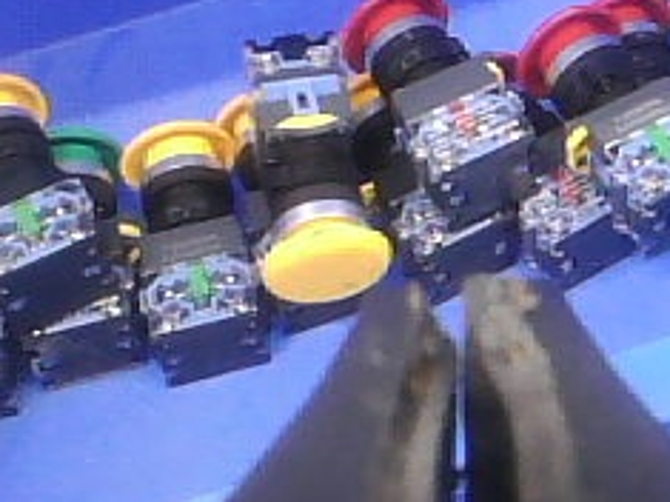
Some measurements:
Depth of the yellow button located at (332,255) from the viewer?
40.0 centimeters

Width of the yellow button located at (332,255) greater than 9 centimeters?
nope

